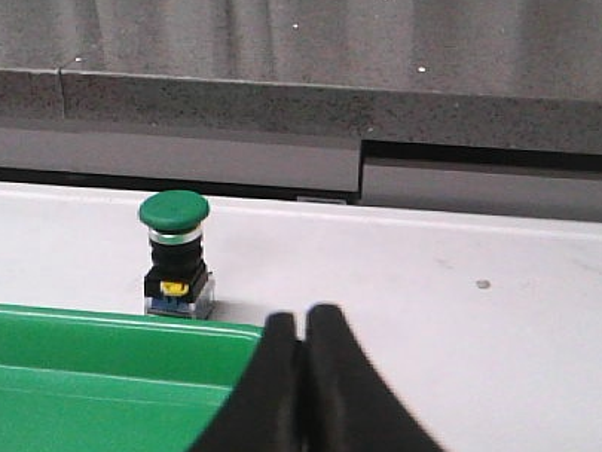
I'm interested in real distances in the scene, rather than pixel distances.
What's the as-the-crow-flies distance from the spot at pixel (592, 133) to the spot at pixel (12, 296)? 39.2 cm
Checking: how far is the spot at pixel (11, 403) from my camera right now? 37.4 cm
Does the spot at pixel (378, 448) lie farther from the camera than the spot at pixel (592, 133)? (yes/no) no
